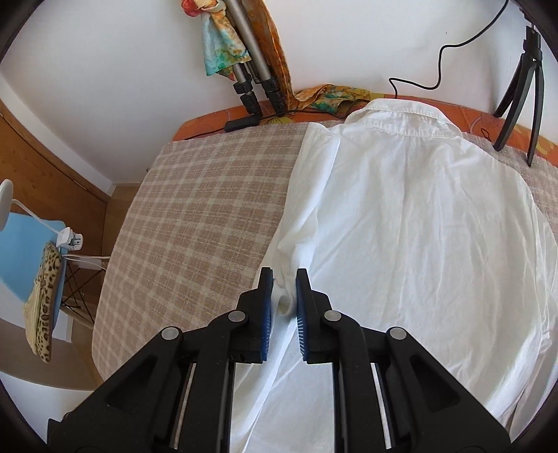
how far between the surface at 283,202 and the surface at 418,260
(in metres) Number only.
0.157
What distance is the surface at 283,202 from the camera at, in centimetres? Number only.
24.5
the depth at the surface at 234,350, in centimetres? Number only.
6.3
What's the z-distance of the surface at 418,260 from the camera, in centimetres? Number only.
16.2
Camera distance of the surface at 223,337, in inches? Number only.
2.5
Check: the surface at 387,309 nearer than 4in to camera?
nope
